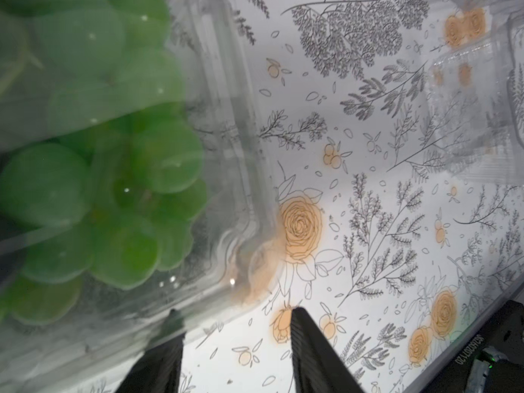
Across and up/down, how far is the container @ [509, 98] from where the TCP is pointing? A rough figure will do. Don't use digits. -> Right three hundred nine millimetres and up thirty millimetres.
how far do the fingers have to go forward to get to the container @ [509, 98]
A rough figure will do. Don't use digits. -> Two hundred twenty-eight millimetres.
